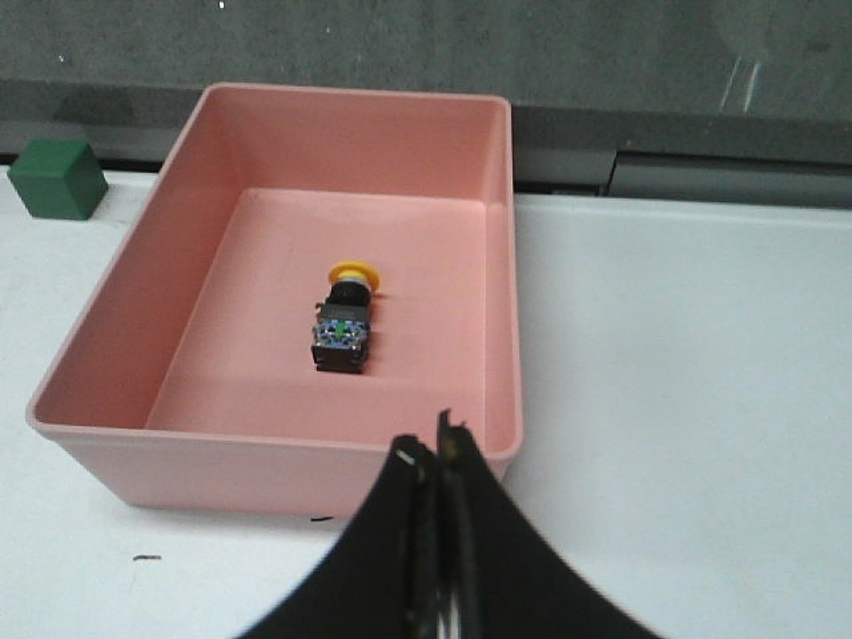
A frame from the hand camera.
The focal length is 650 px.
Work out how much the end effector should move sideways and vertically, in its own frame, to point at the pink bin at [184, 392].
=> Left 6.4 inches and down 5.4 inches
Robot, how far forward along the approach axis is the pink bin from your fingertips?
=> 11.4 inches
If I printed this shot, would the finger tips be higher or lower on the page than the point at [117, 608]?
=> Higher
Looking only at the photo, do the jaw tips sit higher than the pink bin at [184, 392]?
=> No
